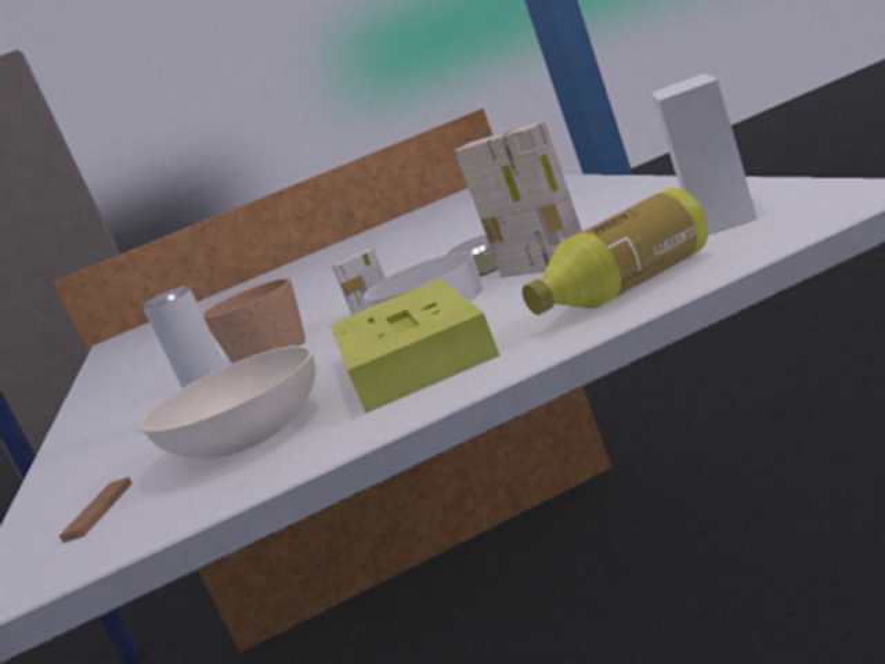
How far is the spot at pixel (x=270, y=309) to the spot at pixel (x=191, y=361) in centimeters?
14.4
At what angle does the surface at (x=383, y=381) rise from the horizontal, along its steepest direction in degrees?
90
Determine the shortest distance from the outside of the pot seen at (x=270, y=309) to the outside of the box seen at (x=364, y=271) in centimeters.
5.5
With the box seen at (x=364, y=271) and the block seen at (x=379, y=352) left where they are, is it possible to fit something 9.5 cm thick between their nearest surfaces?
yes
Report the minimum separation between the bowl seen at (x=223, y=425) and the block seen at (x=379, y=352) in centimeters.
2.5
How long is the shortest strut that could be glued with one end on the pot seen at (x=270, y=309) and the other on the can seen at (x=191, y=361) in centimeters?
6.5
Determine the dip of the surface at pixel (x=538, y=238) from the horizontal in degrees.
90
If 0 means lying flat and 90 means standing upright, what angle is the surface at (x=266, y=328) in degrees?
81
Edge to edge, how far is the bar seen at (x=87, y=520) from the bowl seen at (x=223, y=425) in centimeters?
4.4
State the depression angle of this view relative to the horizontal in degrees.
15
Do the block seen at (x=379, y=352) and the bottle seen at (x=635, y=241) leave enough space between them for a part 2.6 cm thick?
yes
